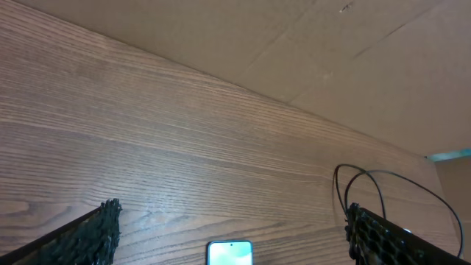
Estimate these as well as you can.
the phone at <228, 252> left/right of gripper: left
the phone at <228, 252> up/down offset (gripper frame): 0.242 m down
remaining stroke from fingertips to the phone at <228, 252>: 0.167 m
